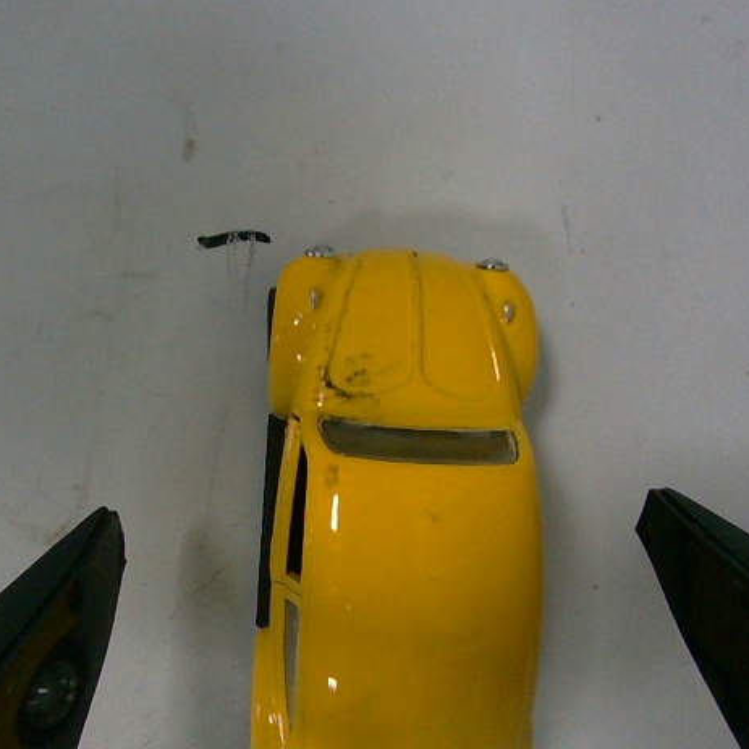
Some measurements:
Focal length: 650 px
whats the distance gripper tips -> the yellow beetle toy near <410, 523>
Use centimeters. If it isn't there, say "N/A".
The yellow beetle toy near <410, 523> is 1.1 centimeters away.
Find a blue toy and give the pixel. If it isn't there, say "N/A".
N/A
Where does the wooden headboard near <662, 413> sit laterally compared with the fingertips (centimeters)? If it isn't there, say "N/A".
N/A
